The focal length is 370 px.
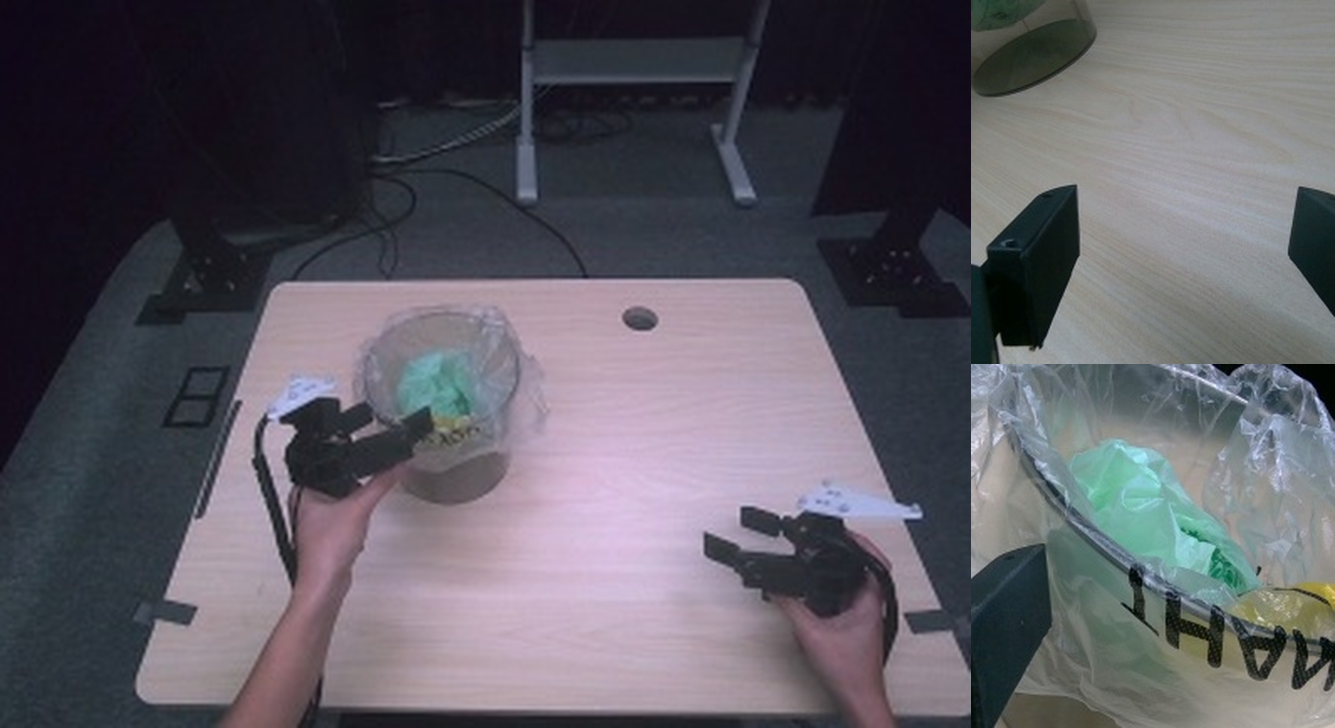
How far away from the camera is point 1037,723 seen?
19.7 cm

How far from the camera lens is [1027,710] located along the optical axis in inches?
7.80

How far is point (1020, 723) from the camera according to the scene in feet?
0.63

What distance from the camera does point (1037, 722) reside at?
0.20 m

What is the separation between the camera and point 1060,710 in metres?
0.20
